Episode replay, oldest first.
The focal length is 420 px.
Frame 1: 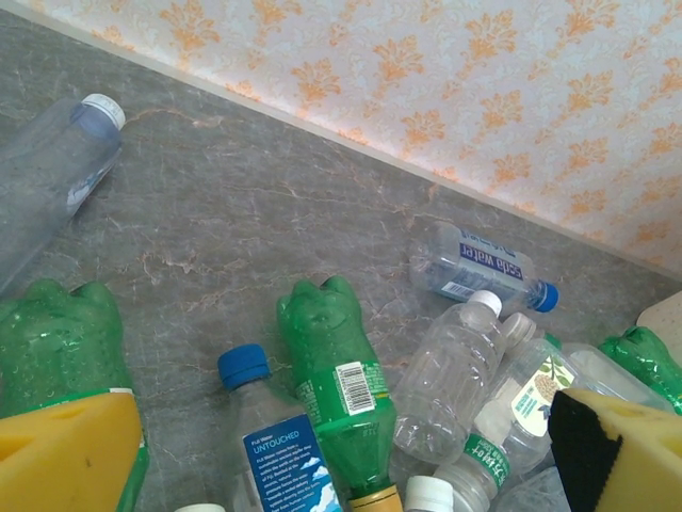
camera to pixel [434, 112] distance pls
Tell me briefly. The depth of pixel [434, 112] is 19.7 in.
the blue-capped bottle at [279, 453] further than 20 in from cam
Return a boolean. false
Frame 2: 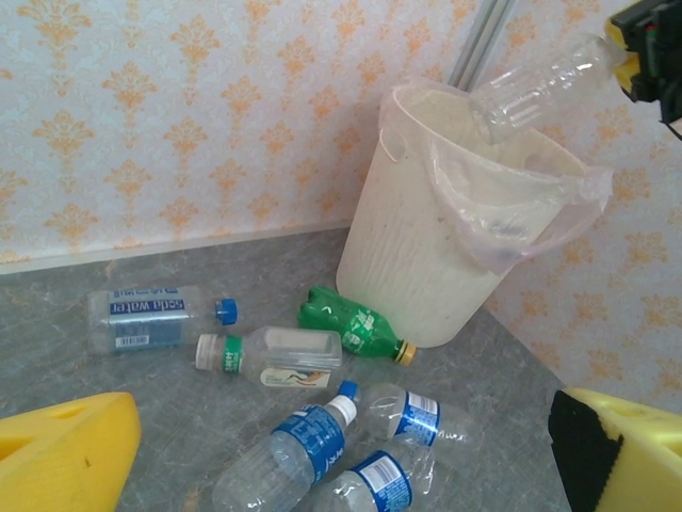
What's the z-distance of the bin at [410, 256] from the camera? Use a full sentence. From the viewpoint of this photo, the bin at [410, 256] is 20.5 in away.
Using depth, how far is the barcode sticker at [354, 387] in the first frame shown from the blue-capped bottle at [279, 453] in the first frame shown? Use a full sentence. The vector from the barcode sticker at [354, 387] in the first frame shown to the blue-capped bottle at [279, 453] in the first frame shown has a length of 2.3 in.
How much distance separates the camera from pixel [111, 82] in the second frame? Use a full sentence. From where the picture was taken, pixel [111, 82] in the second frame is about 18.8 in away.
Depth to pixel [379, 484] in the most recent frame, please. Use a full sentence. Measured from the camera, pixel [379, 484] in the most recent frame is 15.0 in away.
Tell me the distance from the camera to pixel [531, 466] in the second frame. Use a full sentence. In camera coordinates, pixel [531, 466] in the second frame has a depth of 20.2 in.
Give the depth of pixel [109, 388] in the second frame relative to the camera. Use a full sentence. Measured from the camera, pixel [109, 388] in the second frame is 17.0 in away.
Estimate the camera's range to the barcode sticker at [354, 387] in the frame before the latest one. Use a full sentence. The camera is separated from the barcode sticker at [354, 387] in the frame before the latest one by 10.2 in.
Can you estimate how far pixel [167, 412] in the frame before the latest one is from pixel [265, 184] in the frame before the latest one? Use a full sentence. The distance from pixel [265, 184] in the frame before the latest one to pixel [167, 412] in the frame before the latest one is 8.8 in.
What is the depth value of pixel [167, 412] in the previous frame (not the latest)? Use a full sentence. The z-distance from the camera to pixel [167, 412] in the previous frame (not the latest) is 10.4 in.
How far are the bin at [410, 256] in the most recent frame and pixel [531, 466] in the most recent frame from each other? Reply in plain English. Straight-line distance, the bin at [410, 256] in the most recent frame to pixel [531, 466] in the most recent frame: 11.8 in.
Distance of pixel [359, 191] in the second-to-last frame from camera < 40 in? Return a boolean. true
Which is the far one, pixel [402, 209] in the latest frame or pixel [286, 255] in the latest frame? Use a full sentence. In terms of distance to the camera, between pixel [402, 209] in the latest frame and pixel [286, 255] in the latest frame the larger belongs to pixel [286, 255] in the latest frame.
